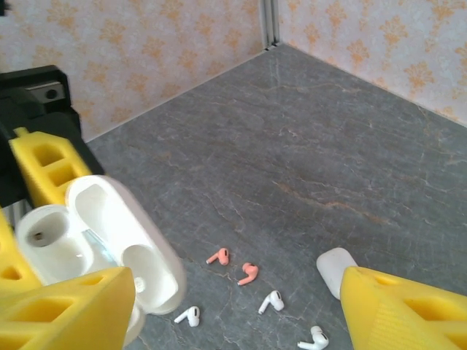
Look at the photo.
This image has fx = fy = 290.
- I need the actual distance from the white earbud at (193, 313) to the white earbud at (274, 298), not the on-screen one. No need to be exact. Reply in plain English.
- Approximately 4 inches.
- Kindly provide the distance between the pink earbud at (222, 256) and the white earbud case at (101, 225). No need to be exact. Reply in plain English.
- Roughly 12 inches in a straight line.
